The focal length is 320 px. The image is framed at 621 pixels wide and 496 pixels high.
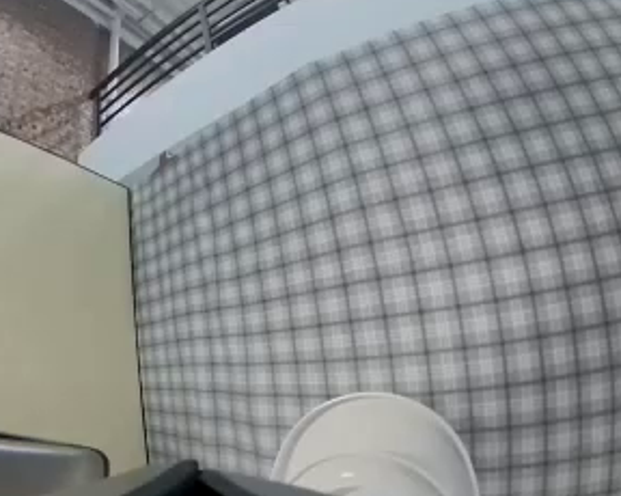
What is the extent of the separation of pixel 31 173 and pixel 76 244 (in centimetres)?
28.5

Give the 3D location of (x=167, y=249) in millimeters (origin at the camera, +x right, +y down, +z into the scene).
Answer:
(-497, -7, 1073)

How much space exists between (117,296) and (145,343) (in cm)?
21.0

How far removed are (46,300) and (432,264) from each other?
3.435 ft

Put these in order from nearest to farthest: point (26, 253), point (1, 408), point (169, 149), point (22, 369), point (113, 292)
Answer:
point (1, 408), point (22, 369), point (26, 253), point (113, 292), point (169, 149)

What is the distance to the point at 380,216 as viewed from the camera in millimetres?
785

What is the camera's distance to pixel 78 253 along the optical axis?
0.909 m

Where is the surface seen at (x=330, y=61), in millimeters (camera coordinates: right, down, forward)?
(80, -527, 921)

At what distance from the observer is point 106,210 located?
1072 mm

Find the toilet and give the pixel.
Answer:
(378, 456)

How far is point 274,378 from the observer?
2.621ft

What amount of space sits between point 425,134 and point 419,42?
0.276 m

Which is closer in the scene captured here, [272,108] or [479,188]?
[479,188]

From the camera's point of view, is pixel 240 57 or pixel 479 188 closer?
pixel 479 188

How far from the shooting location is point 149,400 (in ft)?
3.212

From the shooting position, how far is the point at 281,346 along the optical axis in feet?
2.669

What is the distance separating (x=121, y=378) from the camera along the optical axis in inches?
37.56

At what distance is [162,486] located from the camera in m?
0.068
